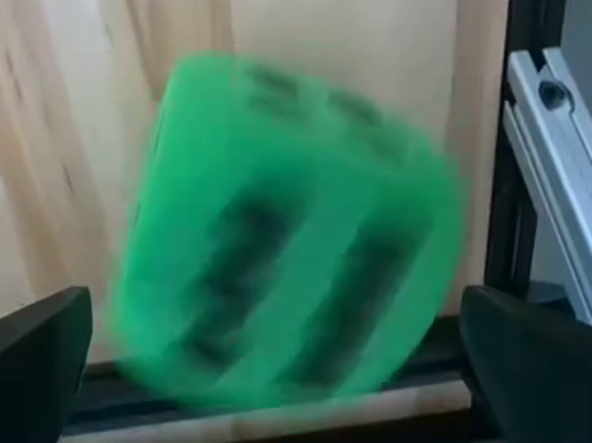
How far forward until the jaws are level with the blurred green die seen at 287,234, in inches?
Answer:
0.5 in
